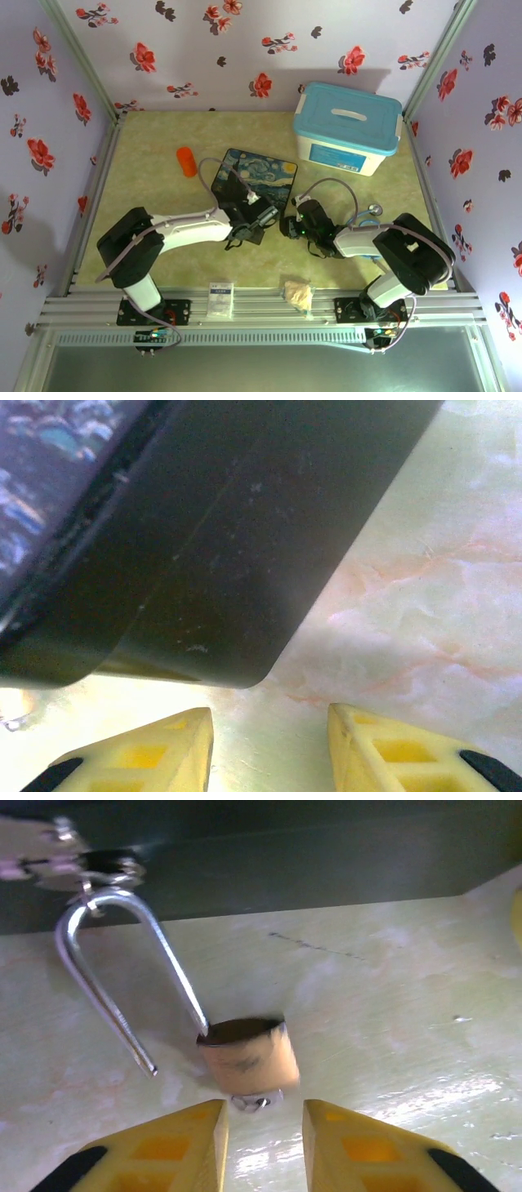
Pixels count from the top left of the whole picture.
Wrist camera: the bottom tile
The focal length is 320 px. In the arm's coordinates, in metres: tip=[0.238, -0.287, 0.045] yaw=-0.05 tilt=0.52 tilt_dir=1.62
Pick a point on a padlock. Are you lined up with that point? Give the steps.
Padlock: at (248, 1057)
Spot straight below the gripper: (267, 1082)
Gap right in the picture ≈ -0.006 m
Gap up in the picture ≈ 0.009 m
Picture right, in the arm's axes = (cos(yaw), sin(yaw)) = (cos(-0.05), sin(-0.05)) = (0.999, -0.050)
Picture up, in the arm's axes = (-sin(yaw), cos(yaw)) = (0.050, 0.999)
Move = gap right * picture right + gap up * picture up = -0.006 * (0.999, -0.050) + 0.009 * (0.050, 0.999) = (-0.006, 0.009) m
Target = tip + move = (0.238, -0.287) + (-0.006, 0.009) = (0.232, -0.278) m
Distance to move = sqrt((-0.006)^2 + 0.009^2) = 0.011 m
Lined up (within 0.02 m)? 0.011 < 0.02, so yes
